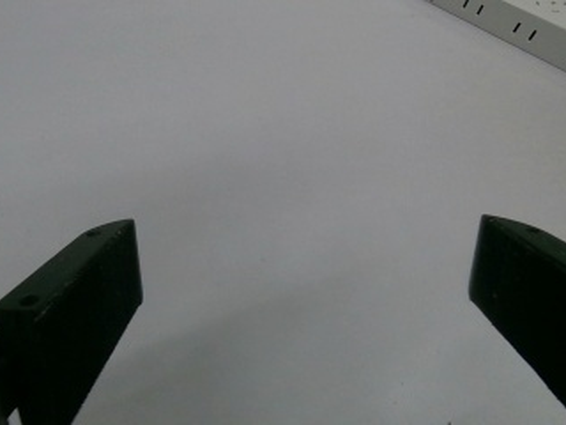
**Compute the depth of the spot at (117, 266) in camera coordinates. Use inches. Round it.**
3

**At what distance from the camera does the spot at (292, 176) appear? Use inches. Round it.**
7

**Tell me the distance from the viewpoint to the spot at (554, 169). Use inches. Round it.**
9

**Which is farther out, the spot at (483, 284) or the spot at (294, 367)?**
spot at (294, 367)

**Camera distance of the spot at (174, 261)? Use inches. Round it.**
6

